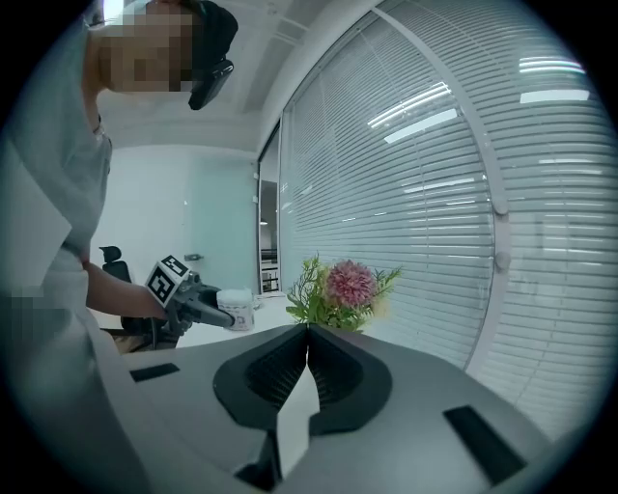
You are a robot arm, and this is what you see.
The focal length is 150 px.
Input: Which one is more distant from the lens: the container or the surface at column 301, row 263? Not visible? Then just say 'not visible'.
Output: The surface at column 301, row 263 is farther.
Input: Please estimate how far the surface at column 351, row 317 lies from the surface at column 343, row 149. (in cm)
Output: Roughly 62.6 centimetres.
